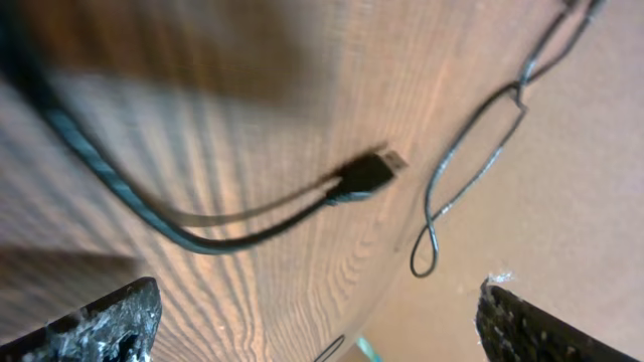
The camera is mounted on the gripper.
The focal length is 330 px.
farther of the surface at [201, 49] and the surface at [201, 170] ... the surface at [201, 170]
the surface at [136, 94] distance from viewpoint ... 0.065 metres
distance between the surface at [283, 226] and the surface at [370, 192] ... 0.043 metres
the surface at [143, 101] z-depth ... 0.067 metres
the surface at [298, 220] distance from viewpoint ... 0.149 metres
the surface at [283, 226] camera depth ... 0.145 metres
lens-to-surface at [370, 192] distance ... 0.153 metres
